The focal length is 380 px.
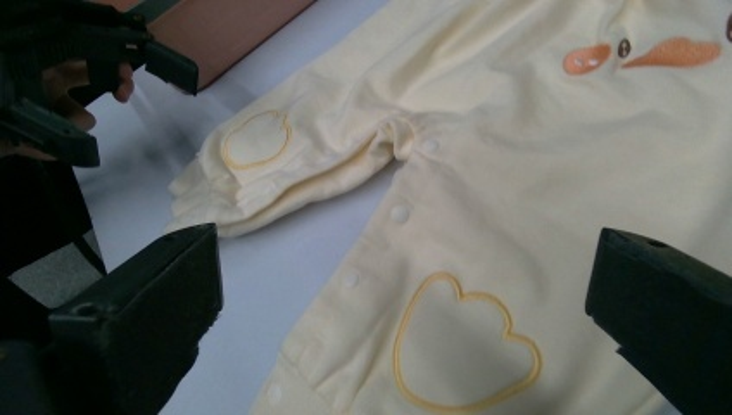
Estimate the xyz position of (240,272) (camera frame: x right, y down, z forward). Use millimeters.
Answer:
(-79, 41, 237)

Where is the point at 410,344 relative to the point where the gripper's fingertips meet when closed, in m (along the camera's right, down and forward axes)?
(0.011, 0.054, 0.052)

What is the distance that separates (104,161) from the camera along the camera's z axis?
0.37 meters

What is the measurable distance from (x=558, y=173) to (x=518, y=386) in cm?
11.2

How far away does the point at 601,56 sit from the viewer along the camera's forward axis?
223 millimetres

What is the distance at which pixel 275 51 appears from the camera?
0.37 metres

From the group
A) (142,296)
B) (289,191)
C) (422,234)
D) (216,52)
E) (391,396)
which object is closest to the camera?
(142,296)

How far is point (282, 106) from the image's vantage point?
31.3 centimetres

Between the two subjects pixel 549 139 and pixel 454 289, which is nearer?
pixel 454 289

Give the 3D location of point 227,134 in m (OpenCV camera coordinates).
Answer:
(-0.114, -0.060, 0.308)

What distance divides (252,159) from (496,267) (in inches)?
7.42

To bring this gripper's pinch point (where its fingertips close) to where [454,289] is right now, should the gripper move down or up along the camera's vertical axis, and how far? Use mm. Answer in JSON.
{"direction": "down", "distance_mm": 31}

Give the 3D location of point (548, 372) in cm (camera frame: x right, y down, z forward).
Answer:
(7.0, 6.3, 14.3)

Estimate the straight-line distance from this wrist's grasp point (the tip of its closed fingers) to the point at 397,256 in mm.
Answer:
80

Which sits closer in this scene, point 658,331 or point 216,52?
point 658,331

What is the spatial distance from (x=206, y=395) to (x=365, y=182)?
150mm

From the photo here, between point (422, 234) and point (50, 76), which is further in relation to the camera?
point (50, 76)

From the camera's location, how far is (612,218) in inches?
6.96

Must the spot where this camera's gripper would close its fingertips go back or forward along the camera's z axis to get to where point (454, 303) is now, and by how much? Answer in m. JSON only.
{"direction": "forward", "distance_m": 0.057}

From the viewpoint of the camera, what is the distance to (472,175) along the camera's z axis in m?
0.20

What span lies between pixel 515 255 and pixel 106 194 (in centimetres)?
34.3

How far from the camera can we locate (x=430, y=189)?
0.20m

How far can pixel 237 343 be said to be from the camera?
8.25 inches

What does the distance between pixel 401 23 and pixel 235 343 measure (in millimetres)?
283

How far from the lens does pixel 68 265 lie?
1.34 metres

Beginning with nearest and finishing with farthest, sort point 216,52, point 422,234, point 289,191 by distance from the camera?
point 422,234 → point 289,191 → point 216,52

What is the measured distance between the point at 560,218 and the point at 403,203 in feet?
0.26
